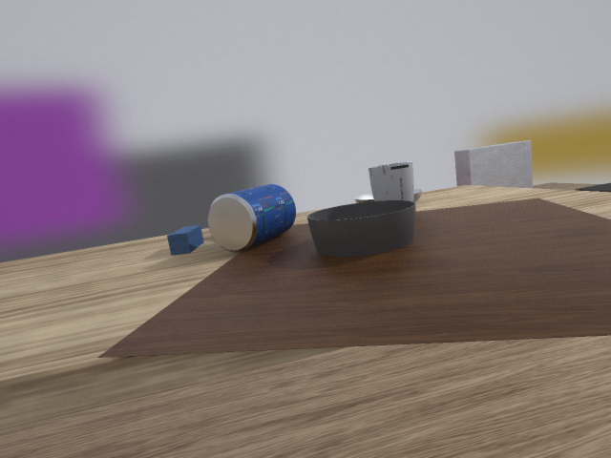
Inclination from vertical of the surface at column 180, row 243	0°
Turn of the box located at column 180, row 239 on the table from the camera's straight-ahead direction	2°
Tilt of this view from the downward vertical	80°
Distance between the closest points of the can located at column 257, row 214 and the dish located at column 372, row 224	2.4 in
